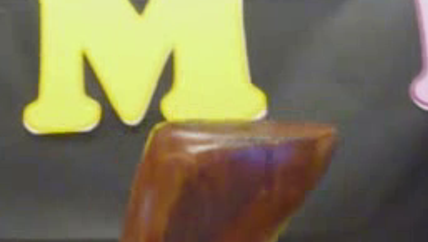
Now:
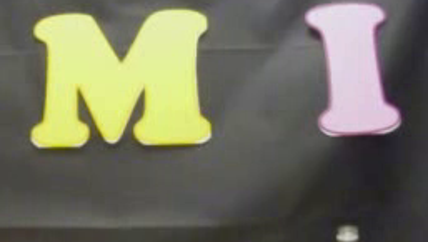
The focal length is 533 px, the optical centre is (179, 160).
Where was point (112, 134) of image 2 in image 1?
[132, 112]
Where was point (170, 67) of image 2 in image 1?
[207, 20]
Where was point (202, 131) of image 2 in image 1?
[254, 104]
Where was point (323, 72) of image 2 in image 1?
[414, 26]
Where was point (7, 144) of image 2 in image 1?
out of view
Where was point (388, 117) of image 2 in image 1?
out of view
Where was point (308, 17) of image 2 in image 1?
out of view
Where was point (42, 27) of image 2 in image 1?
out of view
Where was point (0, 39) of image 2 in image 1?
out of view
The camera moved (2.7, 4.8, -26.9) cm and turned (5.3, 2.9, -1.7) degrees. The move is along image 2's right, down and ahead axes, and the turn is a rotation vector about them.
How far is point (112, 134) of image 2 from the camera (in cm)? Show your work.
In image 1: (132, 112)
Lens distortion: too large to triangulate
Estimated depth ≈ 103.3 cm
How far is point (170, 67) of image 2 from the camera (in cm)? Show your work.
In image 1: (207, 20)
Lens distortion: too large to triangulate
Estimated depth ≈ 103.7 cm
